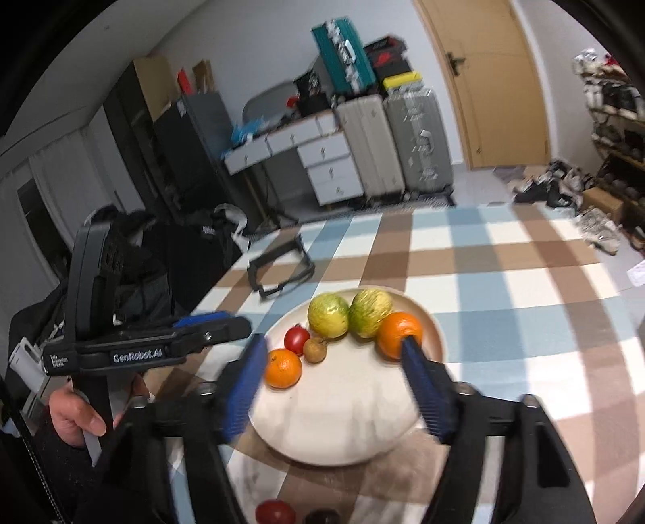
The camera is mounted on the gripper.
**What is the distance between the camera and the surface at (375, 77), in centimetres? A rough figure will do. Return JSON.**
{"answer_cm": 121}

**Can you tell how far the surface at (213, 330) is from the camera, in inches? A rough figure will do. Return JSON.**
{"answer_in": 6}

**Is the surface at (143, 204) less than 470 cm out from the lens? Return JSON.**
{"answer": true}

